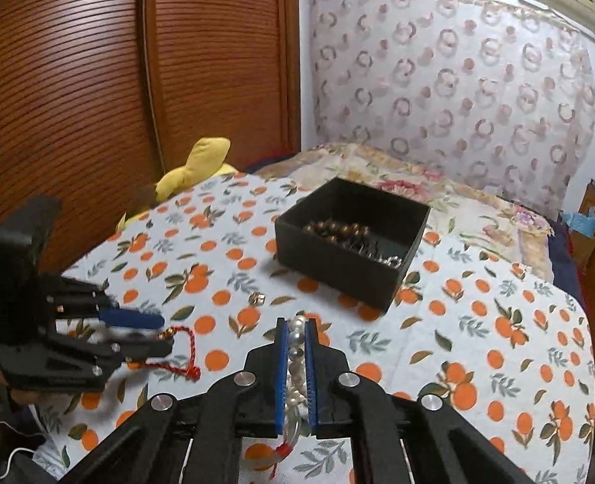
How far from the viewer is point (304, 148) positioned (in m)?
2.443

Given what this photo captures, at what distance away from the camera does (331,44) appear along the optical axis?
173.9cm

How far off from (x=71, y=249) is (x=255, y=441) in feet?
2.844

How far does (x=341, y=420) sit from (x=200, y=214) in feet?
1.219

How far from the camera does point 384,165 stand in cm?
129.9

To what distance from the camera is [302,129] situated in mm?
2343

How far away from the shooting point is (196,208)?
0.404 metres

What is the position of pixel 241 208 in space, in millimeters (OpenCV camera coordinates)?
(-84, -51, 395)

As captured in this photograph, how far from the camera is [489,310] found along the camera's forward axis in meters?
0.224

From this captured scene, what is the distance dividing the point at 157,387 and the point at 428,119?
83.92 inches

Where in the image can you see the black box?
(351, 246)

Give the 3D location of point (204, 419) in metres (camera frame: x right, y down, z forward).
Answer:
(-0.025, 0.047, 0.057)

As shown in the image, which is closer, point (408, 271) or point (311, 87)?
point (408, 271)

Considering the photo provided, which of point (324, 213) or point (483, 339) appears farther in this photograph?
point (324, 213)

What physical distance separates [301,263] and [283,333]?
0.541 feet

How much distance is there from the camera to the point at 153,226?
1.206ft

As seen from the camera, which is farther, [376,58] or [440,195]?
[376,58]

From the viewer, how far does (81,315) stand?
0.541 ft
